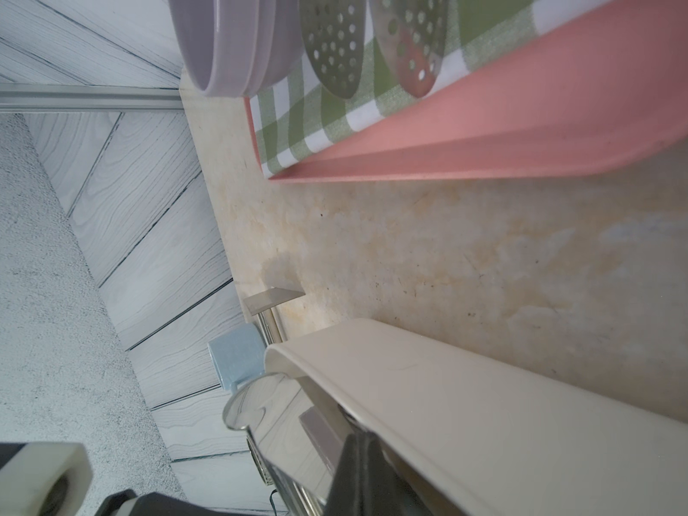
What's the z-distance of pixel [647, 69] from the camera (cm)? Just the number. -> 7.0
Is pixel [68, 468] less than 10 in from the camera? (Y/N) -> Y.
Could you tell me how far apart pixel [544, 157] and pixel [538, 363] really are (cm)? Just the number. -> 8.0
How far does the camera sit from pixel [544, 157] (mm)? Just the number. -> 94
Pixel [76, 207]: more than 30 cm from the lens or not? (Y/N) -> Y.
